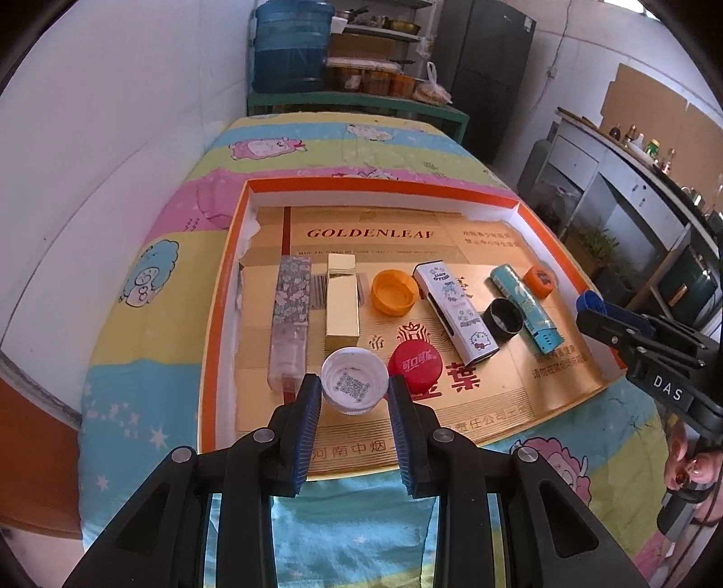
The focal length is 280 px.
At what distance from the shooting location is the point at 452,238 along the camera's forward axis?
9.63 inches

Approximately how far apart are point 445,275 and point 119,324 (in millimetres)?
236

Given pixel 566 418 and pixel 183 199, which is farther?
pixel 183 199

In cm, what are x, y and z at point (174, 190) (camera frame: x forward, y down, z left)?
(27.1, -14.9, 22.7)

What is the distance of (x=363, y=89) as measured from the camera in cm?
77.8

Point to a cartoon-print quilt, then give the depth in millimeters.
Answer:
(149, 281), 171 millimeters

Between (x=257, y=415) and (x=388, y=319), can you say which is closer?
(x=257, y=415)

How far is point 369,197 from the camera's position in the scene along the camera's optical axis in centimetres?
25.0

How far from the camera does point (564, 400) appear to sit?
15.4 centimetres

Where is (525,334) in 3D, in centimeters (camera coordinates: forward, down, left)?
(18.7, 1.9, -13.1)

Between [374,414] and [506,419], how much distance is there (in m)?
0.08

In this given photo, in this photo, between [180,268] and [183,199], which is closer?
[180,268]

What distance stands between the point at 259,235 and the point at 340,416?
15.6 cm

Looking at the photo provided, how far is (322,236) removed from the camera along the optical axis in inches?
8.70

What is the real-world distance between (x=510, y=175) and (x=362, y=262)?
2330mm

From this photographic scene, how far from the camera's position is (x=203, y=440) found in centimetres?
9.0

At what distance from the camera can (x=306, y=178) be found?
22.4 centimetres

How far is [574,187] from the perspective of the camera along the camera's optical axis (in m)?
0.99

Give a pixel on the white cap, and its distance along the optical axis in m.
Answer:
[355, 387], 0.124 m
